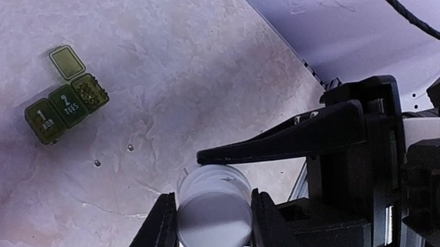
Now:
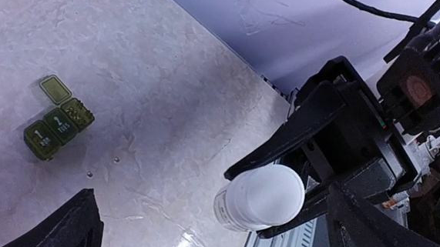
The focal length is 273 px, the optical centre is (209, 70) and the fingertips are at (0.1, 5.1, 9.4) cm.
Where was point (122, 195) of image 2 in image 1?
[132, 189]
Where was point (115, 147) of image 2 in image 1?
[130, 132]
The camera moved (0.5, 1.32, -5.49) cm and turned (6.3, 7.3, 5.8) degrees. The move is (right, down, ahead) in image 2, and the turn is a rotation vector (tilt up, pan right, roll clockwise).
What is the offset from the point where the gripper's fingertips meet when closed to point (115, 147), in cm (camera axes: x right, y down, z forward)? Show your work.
Same point in image 1: (130, 132)
Lens distortion: too large to triangulate
Depth by eye ≈ 32.3 cm
Right of the camera ≈ -12.0 cm
Down from the camera ≈ 9.8 cm
Offset = (right, down, depth) − fingertips = (-12.0, 9.8, 32.3) − (0.1, 5.1, 9.4) = (-12.1, 4.7, 22.9) cm
Between the fingers? no
